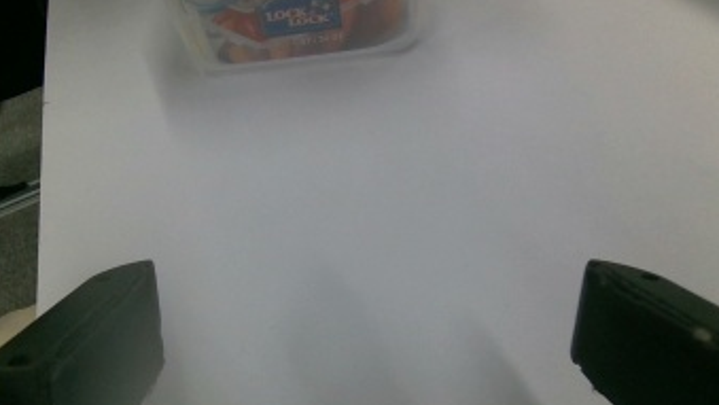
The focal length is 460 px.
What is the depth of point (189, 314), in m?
0.16
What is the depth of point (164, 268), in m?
0.17
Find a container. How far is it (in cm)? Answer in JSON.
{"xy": [244, 32], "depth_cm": 21.4}
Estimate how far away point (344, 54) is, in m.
0.22
